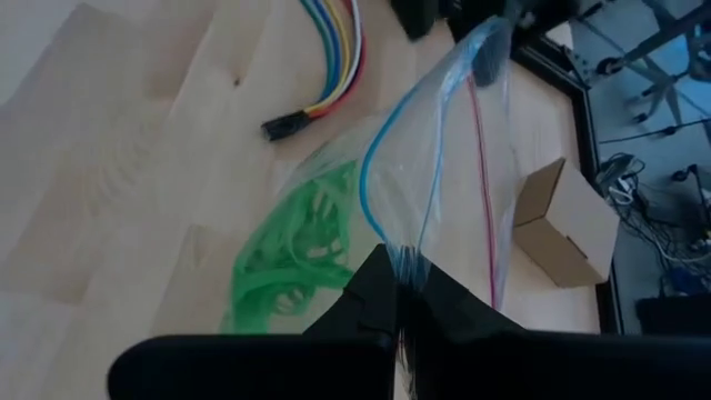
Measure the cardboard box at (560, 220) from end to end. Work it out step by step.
Actual size ~ 12.7 cm
Edges: (525, 185), (609, 269)
Apparent size = sqrt((609 - 525)**2 + (269 - 185)**2) = 119 px
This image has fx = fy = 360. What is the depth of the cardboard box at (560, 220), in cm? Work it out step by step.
Depth = focal length * actual size / apparent size = 360 * 12.7 / 119 = 38.4 cm
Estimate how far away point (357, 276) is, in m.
0.083
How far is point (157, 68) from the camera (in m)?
0.283
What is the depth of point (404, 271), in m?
0.086
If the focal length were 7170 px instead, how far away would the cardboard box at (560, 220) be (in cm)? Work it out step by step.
Depth = focal length * actual size / apparent size = 7170 * 12.7 / 119 = 765.2 cm
